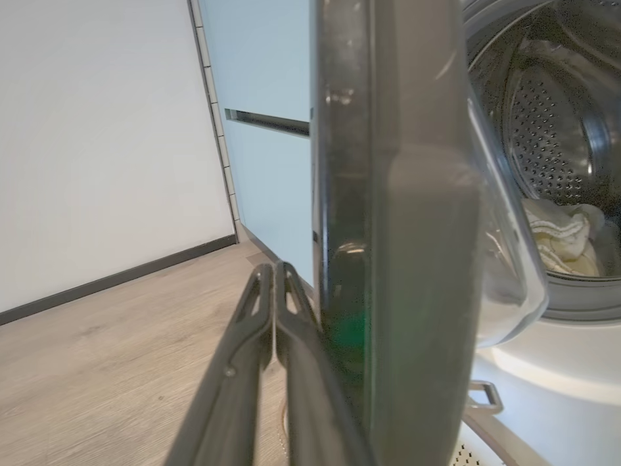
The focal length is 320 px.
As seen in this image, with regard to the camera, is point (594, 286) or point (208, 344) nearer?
point (594, 286)

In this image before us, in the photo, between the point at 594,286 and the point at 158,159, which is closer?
the point at 594,286

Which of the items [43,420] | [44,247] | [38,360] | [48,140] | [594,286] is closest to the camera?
[594,286]

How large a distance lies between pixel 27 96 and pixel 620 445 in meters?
1.266

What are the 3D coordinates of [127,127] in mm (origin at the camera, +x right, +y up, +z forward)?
(-571, 328, 932)

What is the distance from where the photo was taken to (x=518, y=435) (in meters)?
0.400

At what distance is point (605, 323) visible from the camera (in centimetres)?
30.4

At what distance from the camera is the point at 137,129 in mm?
947

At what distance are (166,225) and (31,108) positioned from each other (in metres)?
0.516

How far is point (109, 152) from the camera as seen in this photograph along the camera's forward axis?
932 mm

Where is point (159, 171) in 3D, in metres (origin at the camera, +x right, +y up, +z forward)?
(-0.513, 0.209, 1.031)

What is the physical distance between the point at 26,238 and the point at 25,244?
20 mm

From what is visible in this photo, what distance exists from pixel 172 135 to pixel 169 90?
0.452 feet

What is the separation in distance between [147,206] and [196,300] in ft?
1.282

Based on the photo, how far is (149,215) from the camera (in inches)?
42.11

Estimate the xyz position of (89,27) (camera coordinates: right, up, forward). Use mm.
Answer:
(-593, 554, 778)

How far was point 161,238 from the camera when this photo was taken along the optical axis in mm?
1119

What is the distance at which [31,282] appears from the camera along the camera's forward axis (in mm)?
931

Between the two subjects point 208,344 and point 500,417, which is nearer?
point 500,417

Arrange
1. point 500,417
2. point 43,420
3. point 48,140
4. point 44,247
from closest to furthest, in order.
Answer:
point 500,417, point 43,420, point 48,140, point 44,247

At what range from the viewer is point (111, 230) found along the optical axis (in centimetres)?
102.0

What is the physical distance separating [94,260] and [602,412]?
1.245 metres

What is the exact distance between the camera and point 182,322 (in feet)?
2.783
